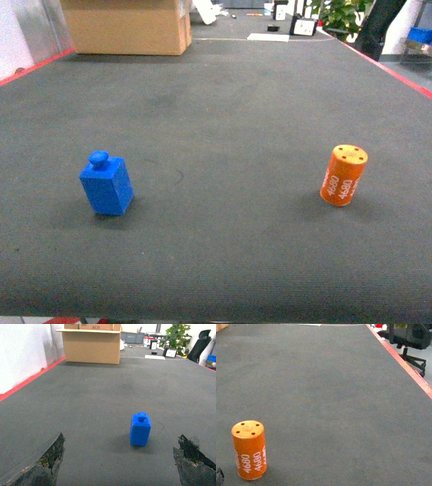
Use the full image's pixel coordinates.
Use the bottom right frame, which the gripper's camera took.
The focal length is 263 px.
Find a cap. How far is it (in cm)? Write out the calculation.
Pixel: (248, 429)
Opposite edges: (232, 429), (263, 429)
Apparent size = 263 - 232 = 31 px
Physical size ≈ 4.3 cm
Depth = focal length * physical size / apparent size = 263 * 4.3 / 31 = 36.5 cm
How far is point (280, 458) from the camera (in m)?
0.442
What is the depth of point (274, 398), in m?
0.650
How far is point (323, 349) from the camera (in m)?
1.028
